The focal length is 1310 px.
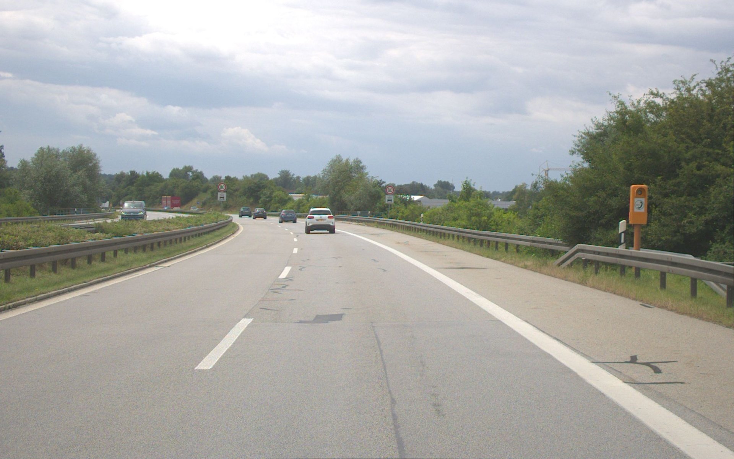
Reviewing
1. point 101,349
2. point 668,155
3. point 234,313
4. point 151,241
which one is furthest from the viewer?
point 151,241

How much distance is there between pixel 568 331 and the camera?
16.7 meters

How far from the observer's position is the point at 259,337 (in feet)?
53.3

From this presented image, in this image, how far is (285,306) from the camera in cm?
2141

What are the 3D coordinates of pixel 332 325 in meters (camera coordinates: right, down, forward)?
(-0.43, 1.37, 17.99)

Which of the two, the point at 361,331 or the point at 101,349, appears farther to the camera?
the point at 361,331

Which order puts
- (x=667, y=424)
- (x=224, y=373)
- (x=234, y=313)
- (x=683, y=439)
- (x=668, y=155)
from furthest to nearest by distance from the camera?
1. (x=668, y=155)
2. (x=234, y=313)
3. (x=224, y=373)
4. (x=667, y=424)
5. (x=683, y=439)

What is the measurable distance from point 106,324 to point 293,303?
4743 mm

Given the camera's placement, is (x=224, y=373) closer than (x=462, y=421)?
No

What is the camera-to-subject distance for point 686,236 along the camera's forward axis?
99.3ft

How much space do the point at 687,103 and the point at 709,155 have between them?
3.66m

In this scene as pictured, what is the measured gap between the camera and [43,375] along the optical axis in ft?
40.9

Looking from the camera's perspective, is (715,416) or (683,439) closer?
(683,439)

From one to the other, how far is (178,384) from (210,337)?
175 inches

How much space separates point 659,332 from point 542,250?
23684mm

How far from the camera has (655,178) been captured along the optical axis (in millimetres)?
31538

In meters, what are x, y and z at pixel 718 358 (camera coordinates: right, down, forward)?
(3.63, 1.36, 13.46)

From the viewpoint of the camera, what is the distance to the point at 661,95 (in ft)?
115

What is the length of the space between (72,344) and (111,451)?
7057mm

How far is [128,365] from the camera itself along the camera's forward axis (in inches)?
520

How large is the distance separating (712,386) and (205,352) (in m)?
5.67

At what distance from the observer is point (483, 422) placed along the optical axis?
9.54 meters

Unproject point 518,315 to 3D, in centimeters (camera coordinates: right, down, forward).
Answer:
(227, 132, 1925)
